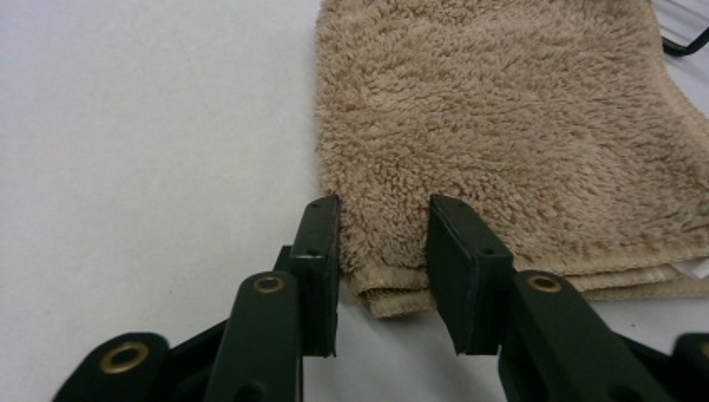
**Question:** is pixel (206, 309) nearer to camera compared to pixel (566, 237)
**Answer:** no

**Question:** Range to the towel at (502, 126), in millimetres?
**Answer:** Its depth is about 104 millimeters.

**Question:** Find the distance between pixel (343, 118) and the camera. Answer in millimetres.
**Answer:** The depth is 111 millimeters.

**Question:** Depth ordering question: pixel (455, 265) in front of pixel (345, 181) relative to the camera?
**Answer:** yes

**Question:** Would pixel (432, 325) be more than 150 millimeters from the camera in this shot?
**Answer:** no

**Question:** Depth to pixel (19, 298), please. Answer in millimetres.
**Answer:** Looks like 113 millimeters.

